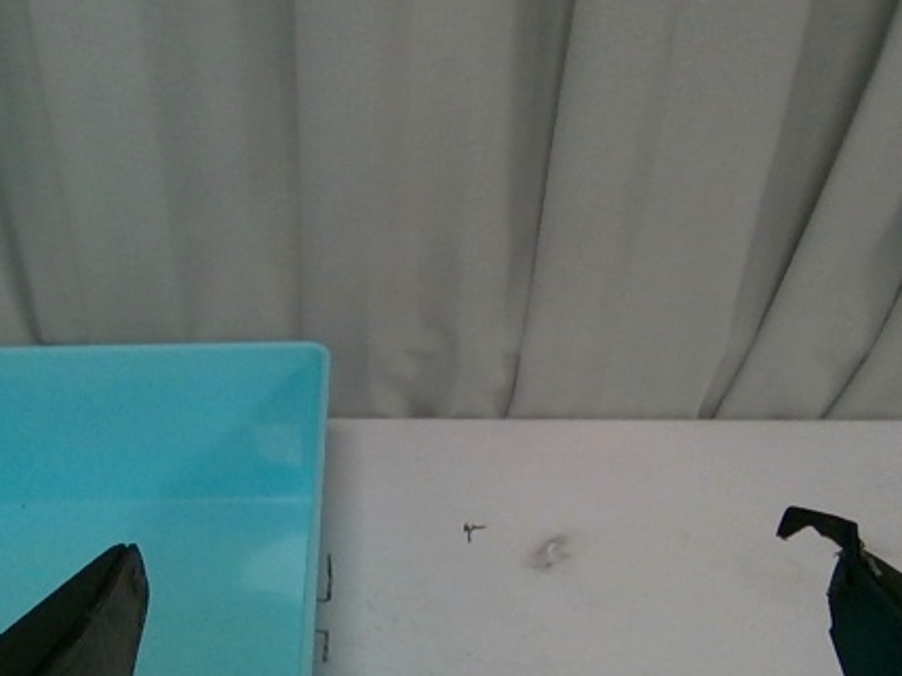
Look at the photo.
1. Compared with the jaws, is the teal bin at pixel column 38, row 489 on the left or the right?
Left
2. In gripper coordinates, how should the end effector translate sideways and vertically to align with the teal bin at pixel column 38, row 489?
213 mm to the left / 228 mm down
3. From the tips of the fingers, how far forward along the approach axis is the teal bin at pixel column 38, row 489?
307 mm
